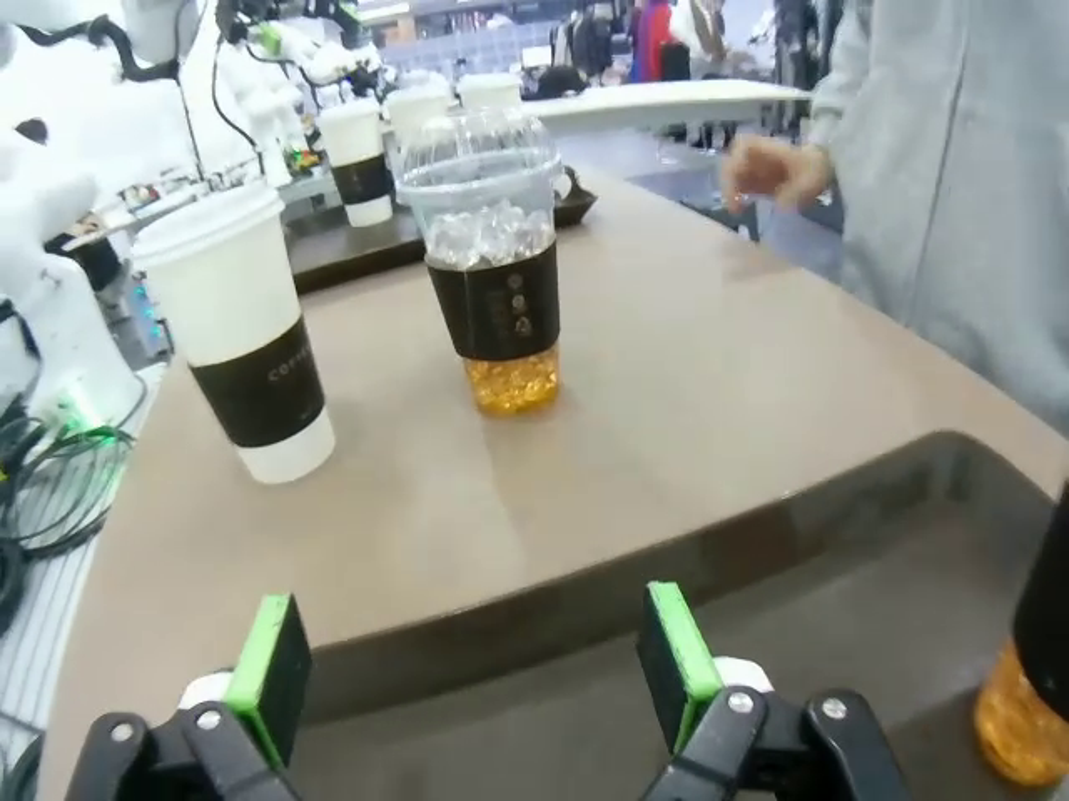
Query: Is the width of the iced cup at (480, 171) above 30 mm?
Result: Yes.
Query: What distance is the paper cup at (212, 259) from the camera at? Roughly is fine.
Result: 257 mm.
